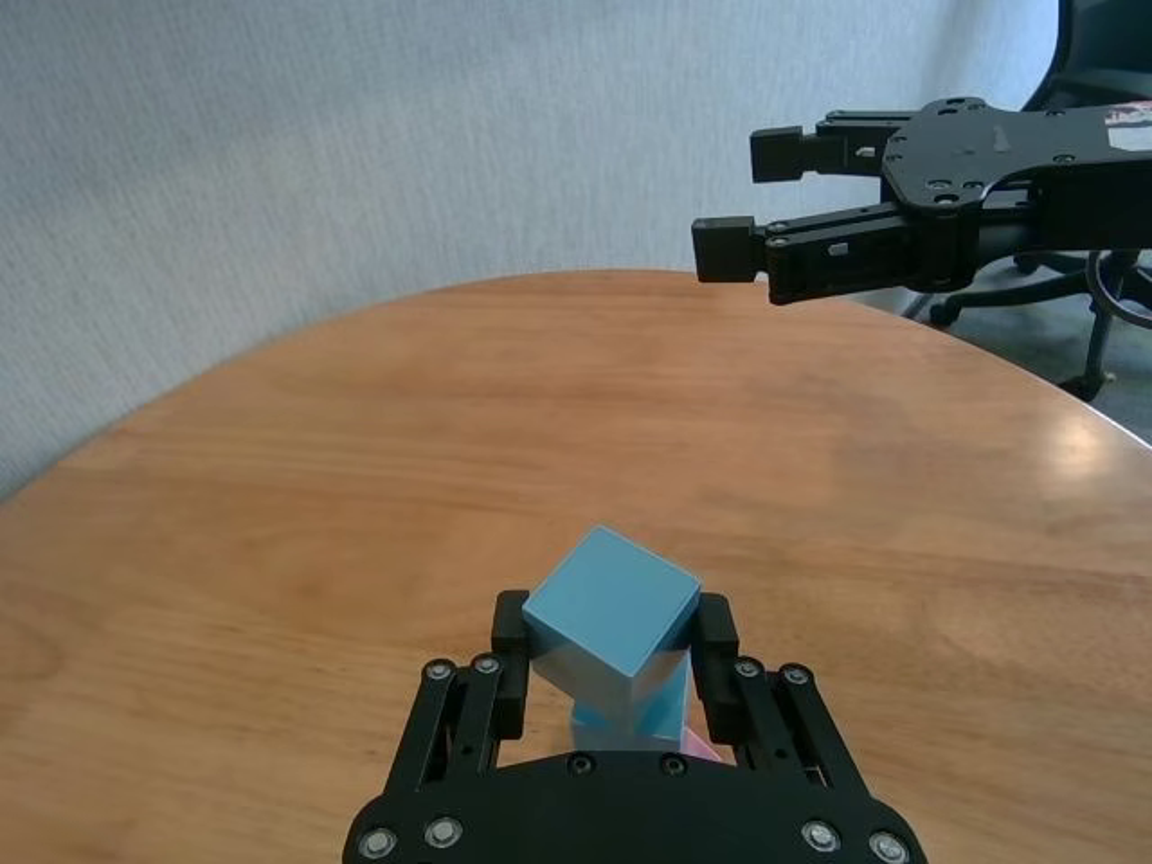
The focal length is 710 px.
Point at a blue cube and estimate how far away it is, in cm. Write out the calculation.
Pixel: (605, 620)
Endpoints: (563, 690), (654, 554)
Size in the image = √((654 − 563)² + (690 − 554)²) = 164 px
Real size ≈ 4.0 cm
Depth = focal length × real size ÷ size in the image = 710 × 4.0 ÷ 164 = 17.3 cm
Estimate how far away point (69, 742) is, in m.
0.262
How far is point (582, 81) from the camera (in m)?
0.606
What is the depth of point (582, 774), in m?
0.107
